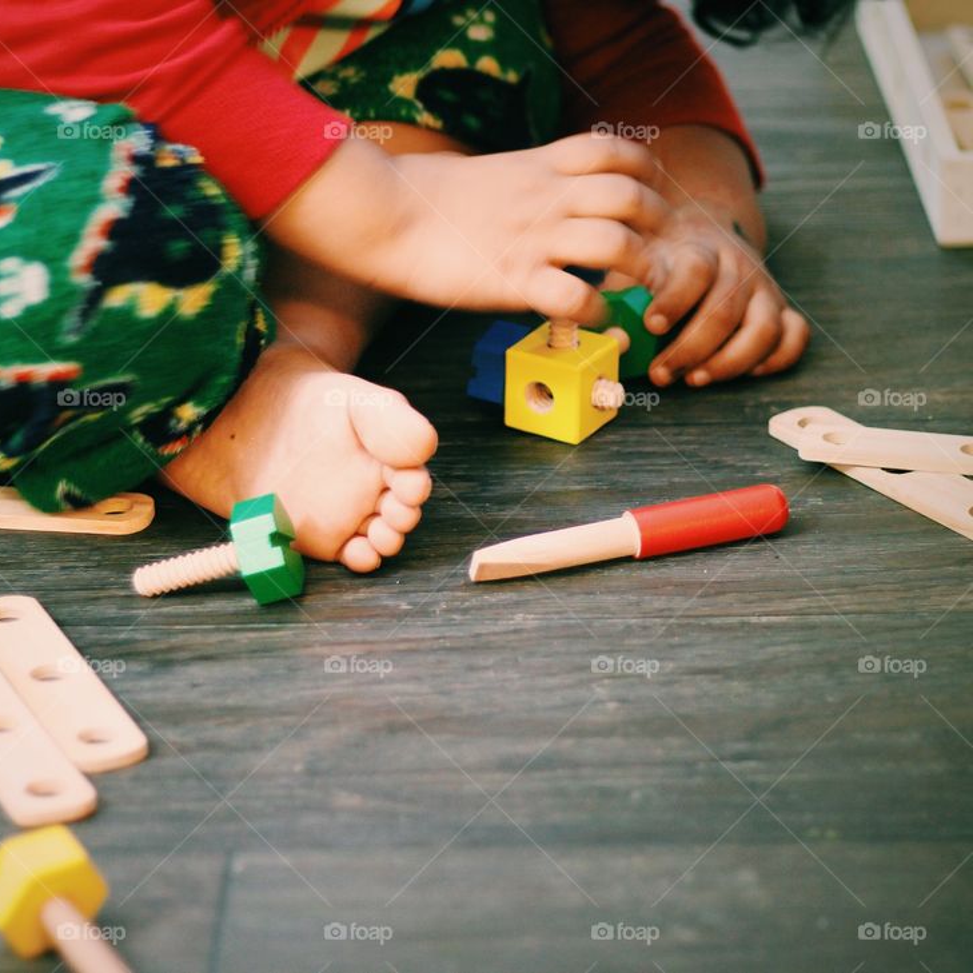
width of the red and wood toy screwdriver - 2.0 cm.
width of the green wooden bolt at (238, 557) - 3.7 cm.
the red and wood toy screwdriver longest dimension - 12.8 cm.
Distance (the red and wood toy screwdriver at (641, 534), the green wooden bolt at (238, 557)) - 16.2 cm.
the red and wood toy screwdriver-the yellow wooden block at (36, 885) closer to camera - The yellow wooden block.
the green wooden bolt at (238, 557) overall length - 6.6 cm.
